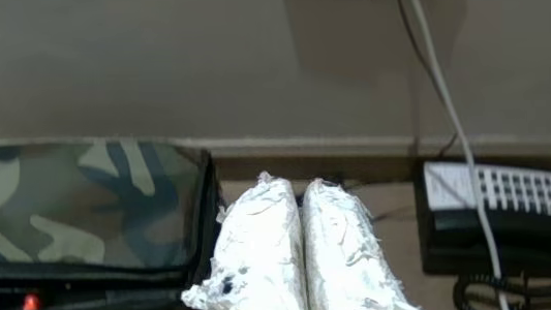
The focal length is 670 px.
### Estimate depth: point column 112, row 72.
approximately 33.7in

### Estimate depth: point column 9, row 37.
approximately 32.0in

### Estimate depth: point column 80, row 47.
approximately 32.5in

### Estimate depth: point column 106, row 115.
approximately 36.0in

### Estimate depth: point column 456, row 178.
approximately 36.6in

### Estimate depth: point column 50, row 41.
approximately 32.2in

